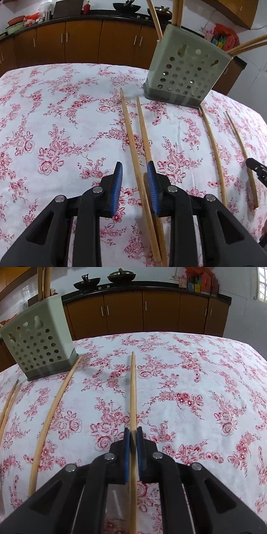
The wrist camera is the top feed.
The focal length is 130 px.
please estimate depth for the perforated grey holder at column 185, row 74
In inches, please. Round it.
7
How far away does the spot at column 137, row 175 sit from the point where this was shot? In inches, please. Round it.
5
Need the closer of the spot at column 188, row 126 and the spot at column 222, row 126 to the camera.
spot at column 188, row 126
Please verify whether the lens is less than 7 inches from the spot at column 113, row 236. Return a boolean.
True
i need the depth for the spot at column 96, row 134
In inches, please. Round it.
6
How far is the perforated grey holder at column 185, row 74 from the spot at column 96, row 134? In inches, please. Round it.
7
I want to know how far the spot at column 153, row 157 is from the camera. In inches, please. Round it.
6
